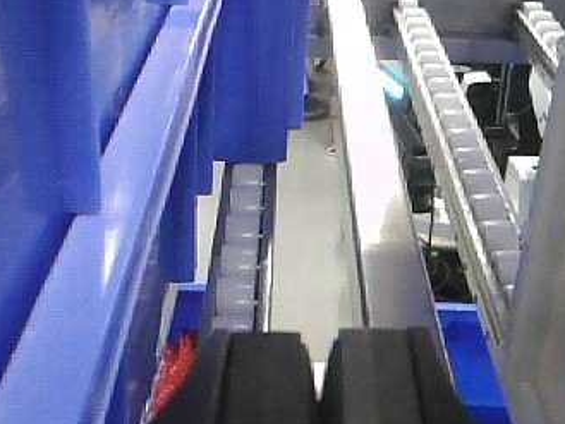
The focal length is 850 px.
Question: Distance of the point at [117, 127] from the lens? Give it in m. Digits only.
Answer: 0.279

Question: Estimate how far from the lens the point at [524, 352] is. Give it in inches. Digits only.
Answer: 16.0

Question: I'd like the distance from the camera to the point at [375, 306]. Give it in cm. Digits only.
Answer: 44.1

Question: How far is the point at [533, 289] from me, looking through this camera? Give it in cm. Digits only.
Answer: 38.9

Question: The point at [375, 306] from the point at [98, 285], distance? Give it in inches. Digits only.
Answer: 9.9

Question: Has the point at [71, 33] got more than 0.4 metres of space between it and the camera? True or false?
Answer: false

